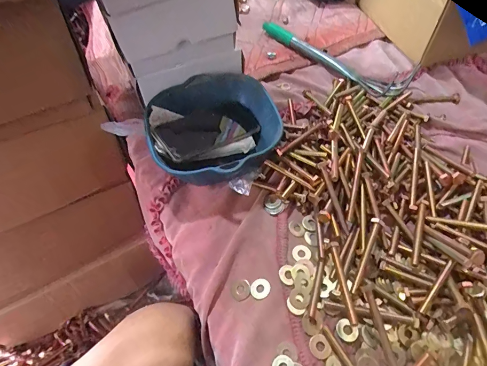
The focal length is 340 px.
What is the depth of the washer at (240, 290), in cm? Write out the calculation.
Endpoints: (240, 280), (240, 301)
Physical size ~ 2.7 cm
Size in the image = 301 - 280 = 21 px
Distance from the camera = focal length * physical size / size in the image = 340 * 2.7 / 21 = 43.7 cm
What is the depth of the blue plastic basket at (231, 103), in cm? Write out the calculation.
Endpoints: (144, 128), (283, 128)
Physical size ~ 21.7 cm
Size in the image = 283 - 144 = 139 px
Distance from the camera = focal length * physical size / size in the image = 340 * 21.7 / 139 = 53.1 cm
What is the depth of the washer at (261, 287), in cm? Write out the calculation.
Endpoints: (260, 278), (260, 300)
Physical size ~ 2.7 cm
Size in the image = 300 - 278 = 22 px
Distance from the camera = focal length * physical size / size in the image = 340 * 2.7 / 22 = 41.7 cm
